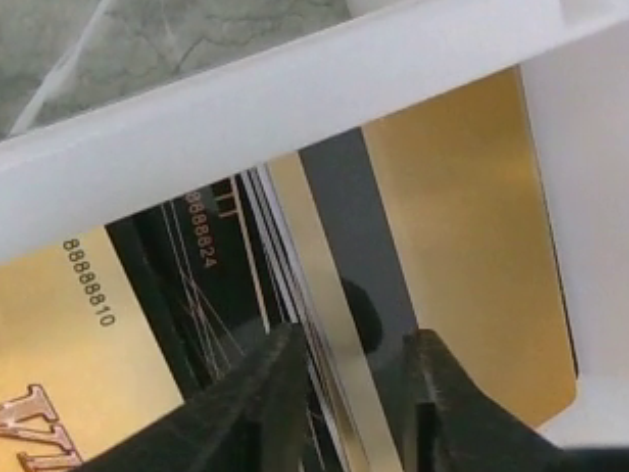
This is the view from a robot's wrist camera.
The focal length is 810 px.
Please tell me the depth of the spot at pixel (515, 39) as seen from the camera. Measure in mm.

91

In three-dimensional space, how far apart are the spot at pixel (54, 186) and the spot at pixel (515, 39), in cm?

5.3

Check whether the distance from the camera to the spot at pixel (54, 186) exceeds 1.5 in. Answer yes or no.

yes

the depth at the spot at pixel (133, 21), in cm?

15.3

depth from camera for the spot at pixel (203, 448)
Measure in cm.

9.1

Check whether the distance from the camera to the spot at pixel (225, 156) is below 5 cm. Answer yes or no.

no

